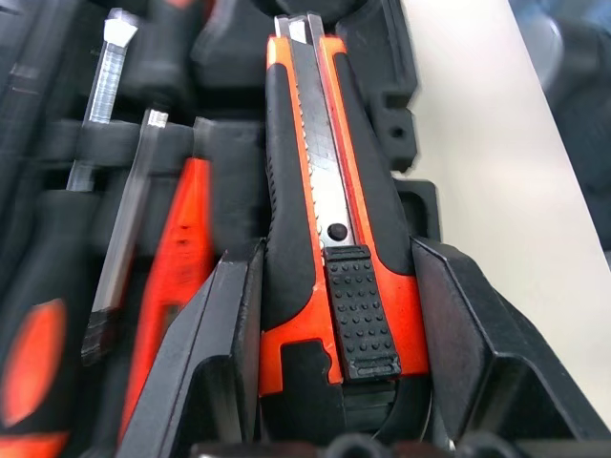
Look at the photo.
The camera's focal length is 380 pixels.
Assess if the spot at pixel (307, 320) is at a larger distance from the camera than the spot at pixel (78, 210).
no

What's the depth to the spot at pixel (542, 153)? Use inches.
about 6.2 in

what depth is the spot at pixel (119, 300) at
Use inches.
about 4.6 in

